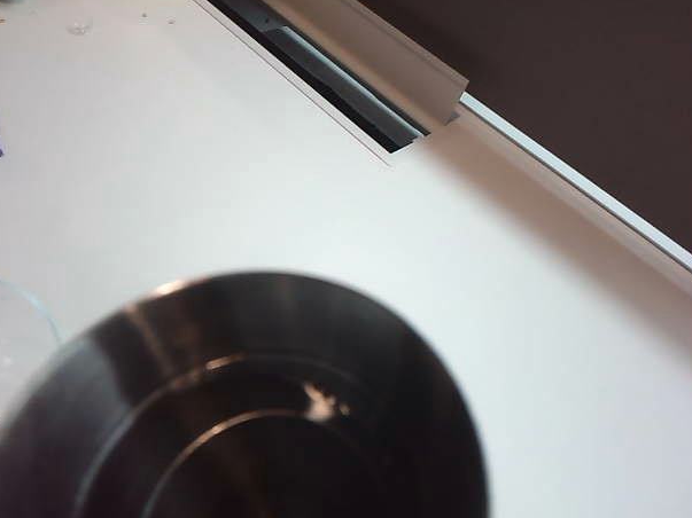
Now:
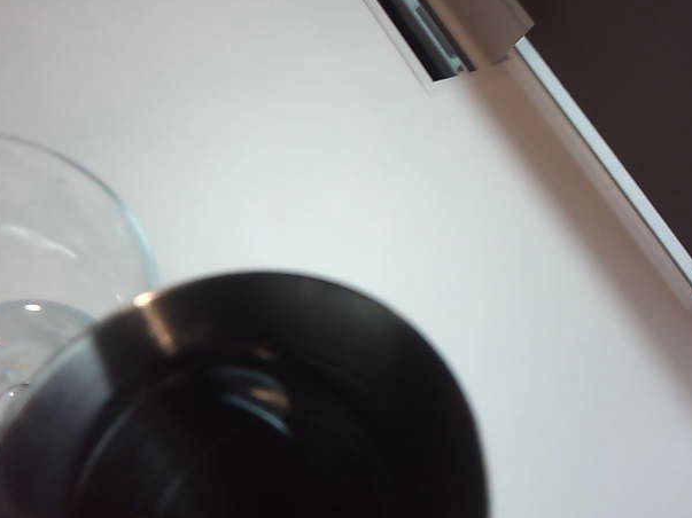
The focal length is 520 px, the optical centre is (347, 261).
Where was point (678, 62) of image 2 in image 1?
[604, 76]
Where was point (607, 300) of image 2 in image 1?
[609, 310]
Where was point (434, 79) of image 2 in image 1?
[390, 151]
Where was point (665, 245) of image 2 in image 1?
[659, 245]
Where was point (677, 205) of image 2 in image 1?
[653, 204]
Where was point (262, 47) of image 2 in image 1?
[228, 163]
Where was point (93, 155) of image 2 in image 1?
[91, 288]
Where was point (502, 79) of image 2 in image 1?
[456, 134]
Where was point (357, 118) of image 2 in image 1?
[324, 201]
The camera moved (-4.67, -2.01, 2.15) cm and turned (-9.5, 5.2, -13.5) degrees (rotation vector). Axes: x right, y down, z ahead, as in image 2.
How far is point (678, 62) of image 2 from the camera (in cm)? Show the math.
In image 1: (604, 76)
Lens distortion: small
Without the rotation = (604, 76) rotated by (9.5, -5.2, 13.5) degrees = (609, 47)
Disparity in x = 609 - 678 = -69 px
Pixels from centre = 609 - 347 = 262 px
Depth = (focal length * move right - pixels from centre * move ahead) / disparity = (520 * (-4.67) - 262 * 2.15) / (-69) = (-2428.4 - 563.3) / (-69) = -2991.7 / (-69) = 43.4 cm
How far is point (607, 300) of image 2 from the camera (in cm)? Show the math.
In image 1: (609, 310)
Lens distortion: small
Without the rotation = (609, 310) rotated by (9.5, -5.2, 13.5) degrees = (543, 276)
Disparity in x = 543 - 607 = -64 px
Pixels from centre = 543 - 347 = 196 px
Depth = (focal length * move right - pixels from centre * move ahead) / disparity = (520 * (-4.67) - 196 * 2.15) / (-64) = (-2428.4 - 421.4) / (-64) = -2849.8 / (-64) = 44.5 cm
